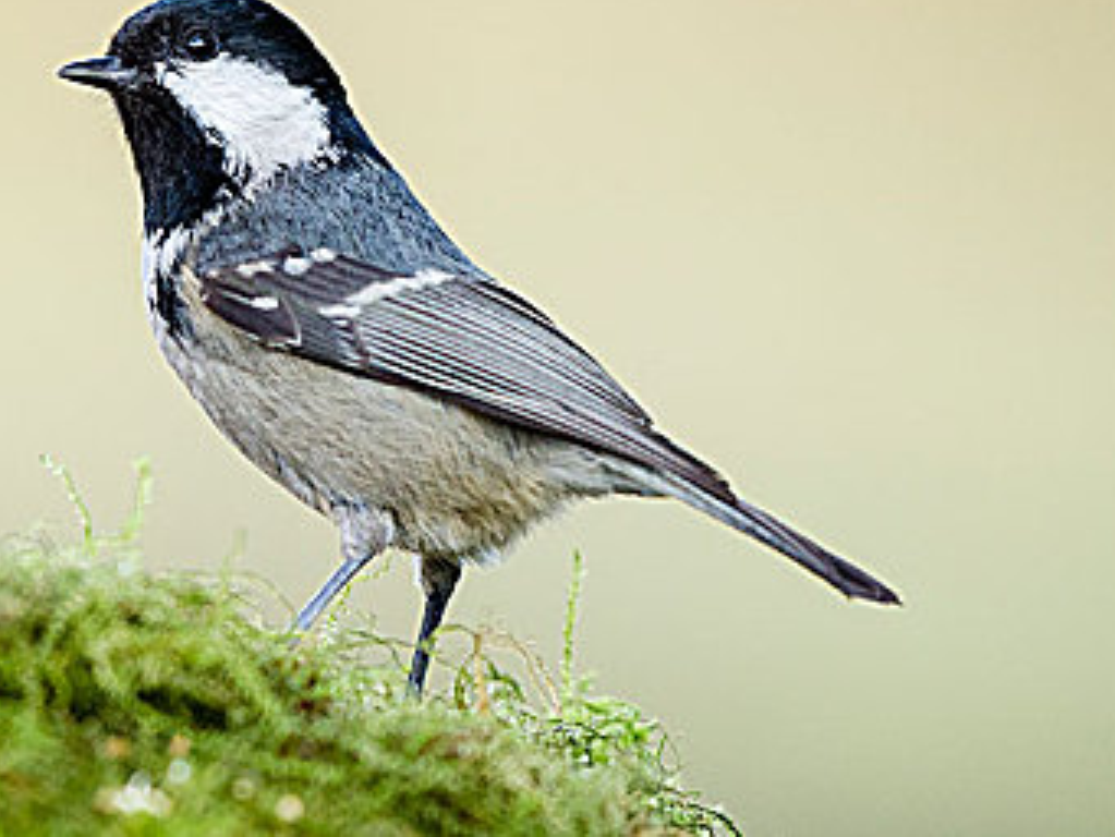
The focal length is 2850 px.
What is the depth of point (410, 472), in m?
0.299
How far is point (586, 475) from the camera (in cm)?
29.9
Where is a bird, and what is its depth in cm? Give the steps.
Position in the image: (367, 318)
Edges: (99, 57), (864, 599)
Size in the image = sqrt((864 - 99)^2 + (599 - 57)^2) = 938 px
Physical size ≈ 10.2 cm
Distance from the camera = focal length * physical size / size in the image = 2850 * 10.2 / 938 = 31.0 cm
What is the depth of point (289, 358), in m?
0.308
